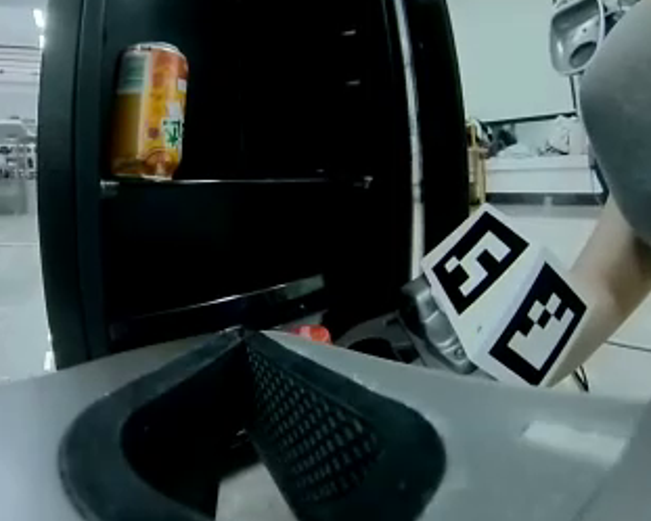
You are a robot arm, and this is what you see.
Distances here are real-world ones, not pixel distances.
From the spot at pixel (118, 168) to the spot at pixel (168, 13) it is 33.2cm.
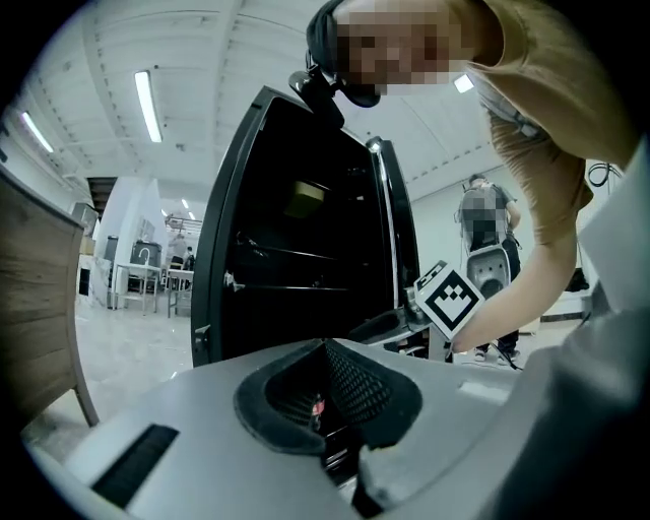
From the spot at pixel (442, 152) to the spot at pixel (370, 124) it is 148.6cm.
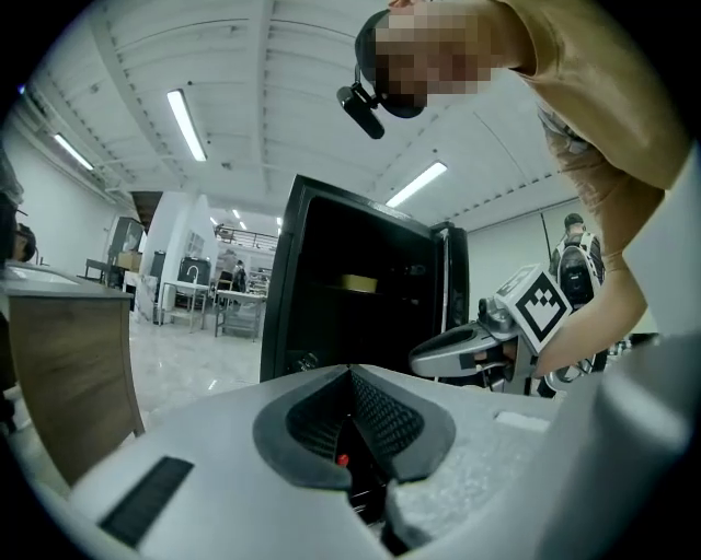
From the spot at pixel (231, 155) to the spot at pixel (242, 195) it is 119.3cm.
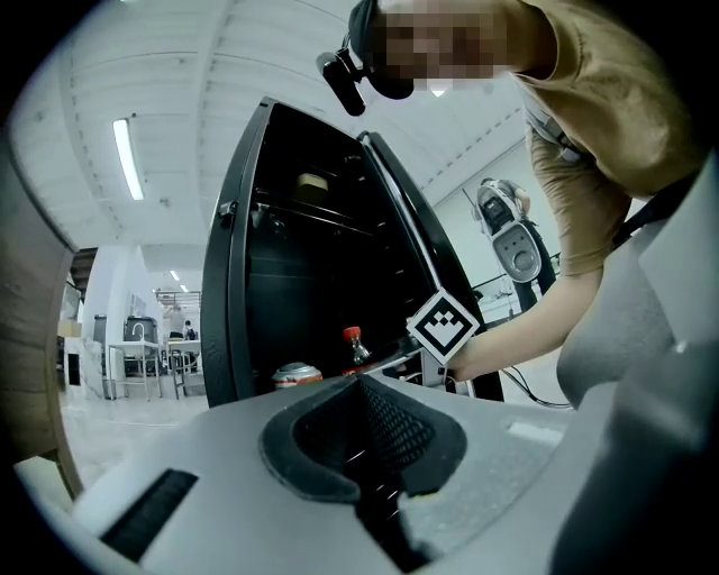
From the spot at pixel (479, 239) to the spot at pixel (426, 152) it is 178.6cm.
